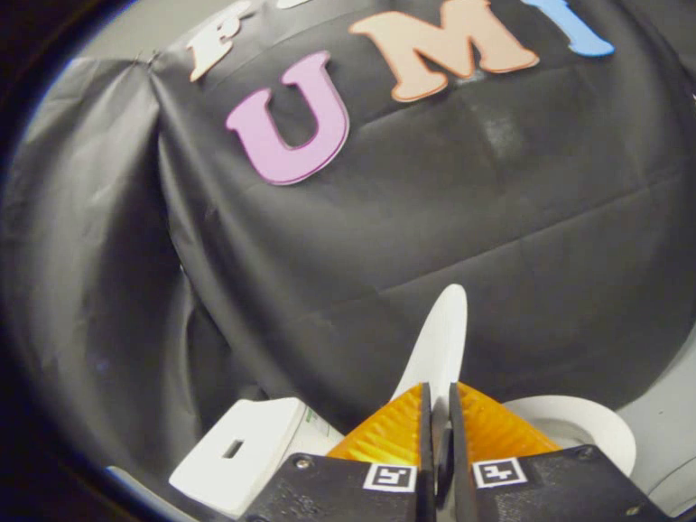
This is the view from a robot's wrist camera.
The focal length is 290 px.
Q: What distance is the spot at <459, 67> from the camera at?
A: 0.451 m
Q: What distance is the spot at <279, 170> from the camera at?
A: 0.655 m
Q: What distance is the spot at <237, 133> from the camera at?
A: 0.693 m
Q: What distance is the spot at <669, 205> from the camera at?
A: 0.332 m
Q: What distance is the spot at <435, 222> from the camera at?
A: 0.543 m
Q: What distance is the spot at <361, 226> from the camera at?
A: 0.599 m
